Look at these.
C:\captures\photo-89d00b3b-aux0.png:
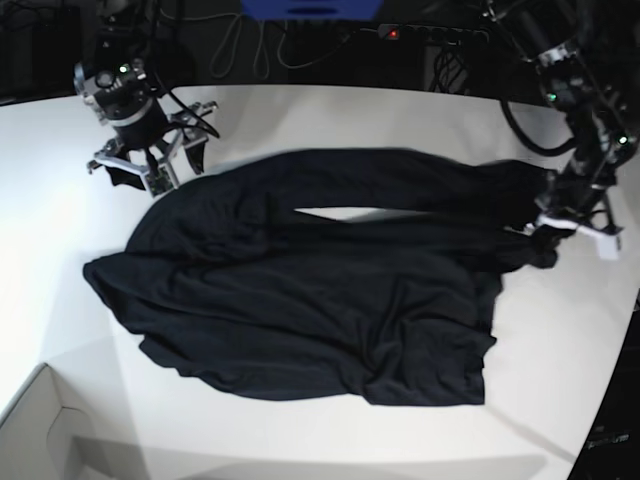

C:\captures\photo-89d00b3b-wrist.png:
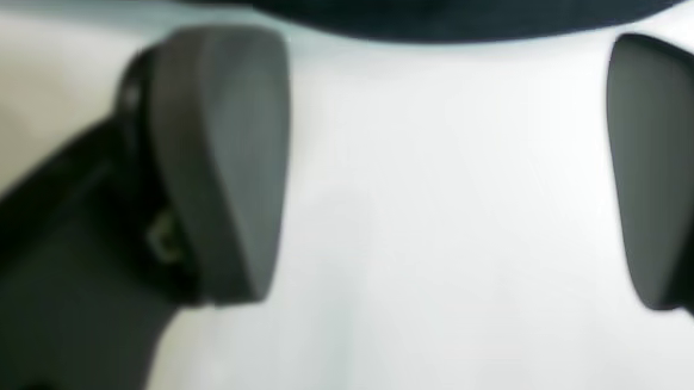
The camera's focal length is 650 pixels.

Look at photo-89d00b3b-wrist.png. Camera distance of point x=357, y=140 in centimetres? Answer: ~16.7 centimeters
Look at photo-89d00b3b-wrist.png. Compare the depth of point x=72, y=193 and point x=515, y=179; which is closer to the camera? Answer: point x=72, y=193
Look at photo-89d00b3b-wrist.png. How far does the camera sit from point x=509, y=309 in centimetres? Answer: ~17.4 centimeters
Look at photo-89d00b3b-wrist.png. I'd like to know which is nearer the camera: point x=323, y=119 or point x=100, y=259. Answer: point x=100, y=259
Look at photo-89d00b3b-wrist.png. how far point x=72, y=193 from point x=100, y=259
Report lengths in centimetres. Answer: ~0.8 centimeters
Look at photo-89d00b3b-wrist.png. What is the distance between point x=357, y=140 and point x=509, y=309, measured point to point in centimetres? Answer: ~6.1 centimeters
